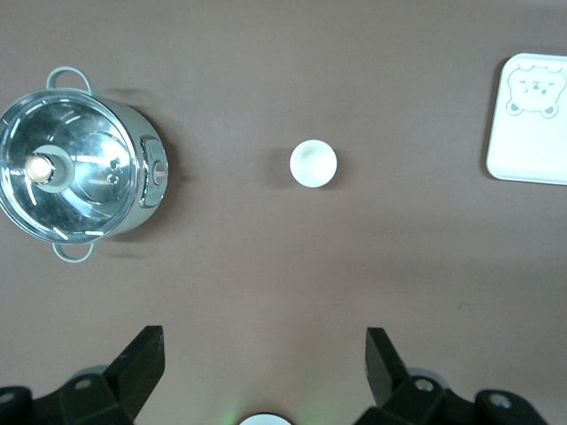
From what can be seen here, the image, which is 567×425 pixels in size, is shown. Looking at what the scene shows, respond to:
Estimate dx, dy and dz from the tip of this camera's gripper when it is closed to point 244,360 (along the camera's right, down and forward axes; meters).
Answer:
(-0.075, 0.238, 0.546)

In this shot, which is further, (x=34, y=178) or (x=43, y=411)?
(x=34, y=178)

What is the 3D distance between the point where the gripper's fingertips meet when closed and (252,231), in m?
0.511

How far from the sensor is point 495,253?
0.661 meters

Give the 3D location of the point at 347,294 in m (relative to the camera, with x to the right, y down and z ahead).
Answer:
(0.122, 0.155, 0.682)

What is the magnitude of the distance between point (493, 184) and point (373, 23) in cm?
37.2

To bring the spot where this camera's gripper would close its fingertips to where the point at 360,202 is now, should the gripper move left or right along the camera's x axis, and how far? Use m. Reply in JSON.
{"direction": "right", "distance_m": 0.151}

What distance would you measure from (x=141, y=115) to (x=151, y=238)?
0.772 ft

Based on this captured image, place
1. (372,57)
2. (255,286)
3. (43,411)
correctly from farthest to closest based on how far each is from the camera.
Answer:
(255,286) → (372,57) → (43,411)

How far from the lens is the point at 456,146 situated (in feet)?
2.084

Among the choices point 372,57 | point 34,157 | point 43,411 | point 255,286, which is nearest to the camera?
point 43,411

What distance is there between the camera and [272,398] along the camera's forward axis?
0.720 meters

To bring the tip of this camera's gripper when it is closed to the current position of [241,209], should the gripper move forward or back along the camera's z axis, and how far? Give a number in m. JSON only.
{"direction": "forward", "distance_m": 0.502}

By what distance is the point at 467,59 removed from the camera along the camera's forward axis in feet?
2.012

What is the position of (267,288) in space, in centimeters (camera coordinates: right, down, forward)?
(-3.8, 14.4, 68.6)

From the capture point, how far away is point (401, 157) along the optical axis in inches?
25.25

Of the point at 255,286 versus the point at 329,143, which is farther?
the point at 255,286

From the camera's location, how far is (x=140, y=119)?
0.590m

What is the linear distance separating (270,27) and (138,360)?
2.070ft

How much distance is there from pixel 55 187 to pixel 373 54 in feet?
1.863

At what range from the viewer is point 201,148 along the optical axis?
652mm

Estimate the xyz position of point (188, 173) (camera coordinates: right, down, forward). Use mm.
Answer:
(-189, -82, 660)

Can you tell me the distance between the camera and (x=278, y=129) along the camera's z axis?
2.108ft

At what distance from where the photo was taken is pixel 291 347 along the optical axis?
0.702 meters

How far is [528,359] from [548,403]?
0.348 ft

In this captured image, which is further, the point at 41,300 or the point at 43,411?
the point at 41,300

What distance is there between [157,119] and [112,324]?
16.87 inches
